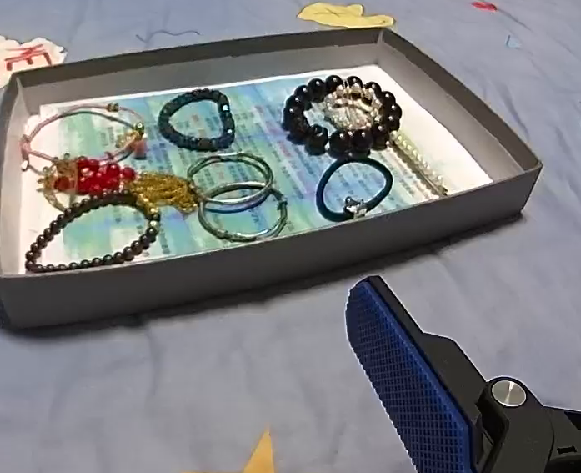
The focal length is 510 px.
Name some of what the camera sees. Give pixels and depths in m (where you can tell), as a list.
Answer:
- shallow grey tray (227, 275): 0.223 m
- teal bead bracelet (193, 120)
- dark bead strand (92, 236)
- blue cartoon sheet (60, 470): 0.162 m
- black bead bracelet (312, 120)
- dark hair tie (353, 186)

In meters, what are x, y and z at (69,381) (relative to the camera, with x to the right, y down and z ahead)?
(-0.085, 0.062, 0.190)

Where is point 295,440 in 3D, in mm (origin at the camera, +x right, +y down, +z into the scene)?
(6, 79, 190)

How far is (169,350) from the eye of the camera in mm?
209

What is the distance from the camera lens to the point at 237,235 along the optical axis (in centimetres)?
26.0

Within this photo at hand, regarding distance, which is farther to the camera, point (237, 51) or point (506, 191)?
point (237, 51)

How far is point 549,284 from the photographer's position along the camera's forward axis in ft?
0.839

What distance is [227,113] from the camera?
33.4cm

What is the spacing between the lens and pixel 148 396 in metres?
0.192

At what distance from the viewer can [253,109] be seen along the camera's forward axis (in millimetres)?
350

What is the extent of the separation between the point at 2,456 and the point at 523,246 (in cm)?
27.5

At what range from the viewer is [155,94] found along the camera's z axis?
1.143 ft

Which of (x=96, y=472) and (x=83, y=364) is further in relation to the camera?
(x=83, y=364)

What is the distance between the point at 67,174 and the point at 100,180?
0.069ft

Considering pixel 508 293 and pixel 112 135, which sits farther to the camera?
pixel 112 135

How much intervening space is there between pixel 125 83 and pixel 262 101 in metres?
0.099

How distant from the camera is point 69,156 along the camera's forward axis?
29.1cm

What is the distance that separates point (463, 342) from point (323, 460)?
0.085 m
